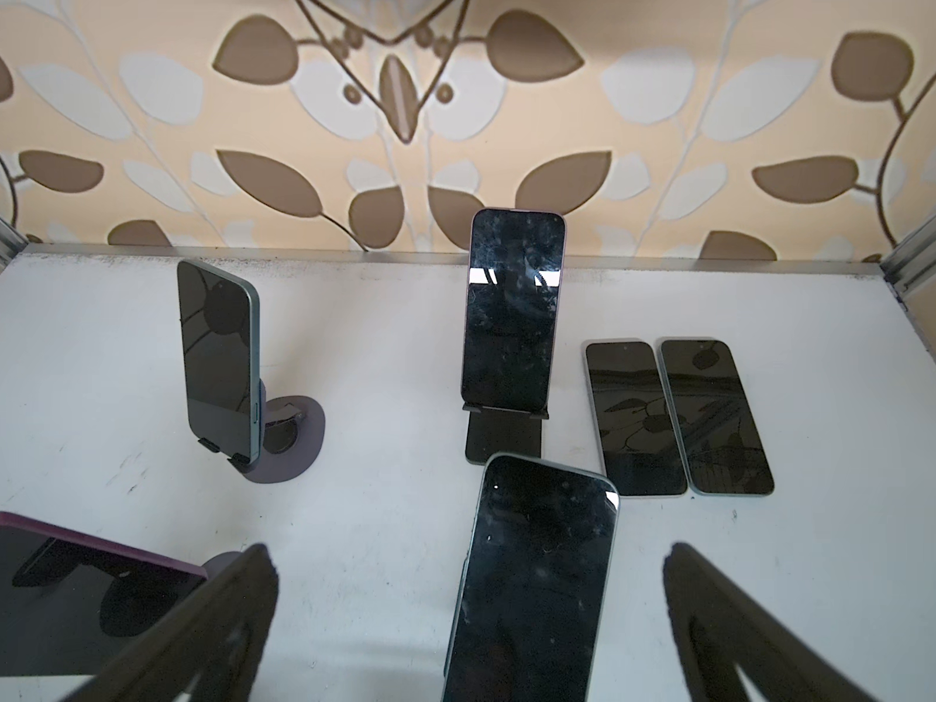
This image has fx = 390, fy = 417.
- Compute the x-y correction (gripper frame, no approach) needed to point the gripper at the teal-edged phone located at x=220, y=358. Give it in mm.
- In the end effector's frame, pointing the fingers straight at the teal-edged phone located at x=220, y=358 calls for a shift of 183 mm to the left and 56 mm down.
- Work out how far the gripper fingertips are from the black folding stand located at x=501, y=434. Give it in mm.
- Estimated at 285 mm.
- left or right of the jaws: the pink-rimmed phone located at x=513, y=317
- I'm going with right.
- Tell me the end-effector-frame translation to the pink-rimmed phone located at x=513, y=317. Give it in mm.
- In the end effector's frame, the offset from the fingertips to the pink-rimmed phone located at x=513, y=317 is 37 mm to the right, 35 mm down and 218 mm forward.
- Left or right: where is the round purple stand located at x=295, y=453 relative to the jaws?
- The answer is left.
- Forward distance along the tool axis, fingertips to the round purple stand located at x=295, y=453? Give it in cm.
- 23.1 cm ahead.
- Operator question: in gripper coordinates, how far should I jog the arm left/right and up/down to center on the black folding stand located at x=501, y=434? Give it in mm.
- Go 33 mm to the right and 157 mm down.
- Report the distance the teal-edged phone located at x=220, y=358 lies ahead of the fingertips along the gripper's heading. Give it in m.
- That'd be 0.196 m.
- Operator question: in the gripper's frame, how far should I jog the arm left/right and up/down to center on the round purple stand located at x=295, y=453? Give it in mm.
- To center the round purple stand located at x=295, y=453 on the tool axis, the gripper moves 165 mm to the left and 174 mm down.
